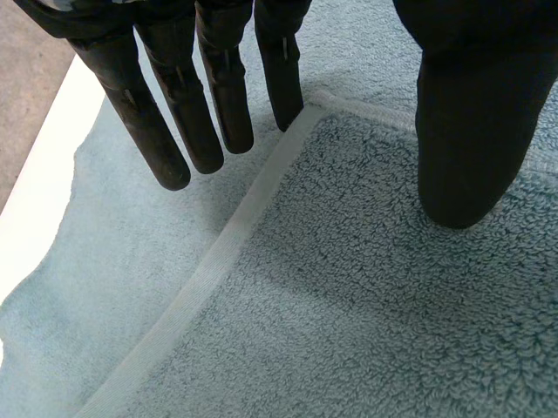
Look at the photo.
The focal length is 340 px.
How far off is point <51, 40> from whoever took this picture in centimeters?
In camera coordinates, point <51, 40> has a depth of 51.6 cm.
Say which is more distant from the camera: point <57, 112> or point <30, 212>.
Between point <57, 112> and point <30, 212>, the object deeper in the scene is point <57, 112>.
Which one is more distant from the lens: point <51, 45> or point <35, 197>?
As for point <51, 45> and point <35, 197>, the farther away is point <51, 45>.
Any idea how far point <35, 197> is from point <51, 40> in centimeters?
The distance separating point <35, 197> and point <51, 40> is roughly 25.9 cm.
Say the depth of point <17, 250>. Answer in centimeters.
The camera is separated from point <17, 250> by 40.6 cm.
